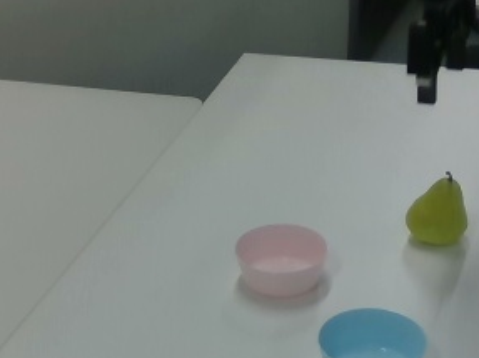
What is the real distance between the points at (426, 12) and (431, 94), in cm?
9.2
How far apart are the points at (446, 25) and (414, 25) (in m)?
0.051
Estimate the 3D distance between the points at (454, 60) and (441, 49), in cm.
9.9
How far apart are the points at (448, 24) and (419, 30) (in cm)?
5.0
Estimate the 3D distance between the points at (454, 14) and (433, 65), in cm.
7.4
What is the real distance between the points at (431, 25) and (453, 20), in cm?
4.8
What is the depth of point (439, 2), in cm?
111.5
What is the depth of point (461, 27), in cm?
118.5
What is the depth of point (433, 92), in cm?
117.0
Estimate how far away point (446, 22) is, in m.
1.141
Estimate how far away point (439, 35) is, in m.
1.142
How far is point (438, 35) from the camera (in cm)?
114.2
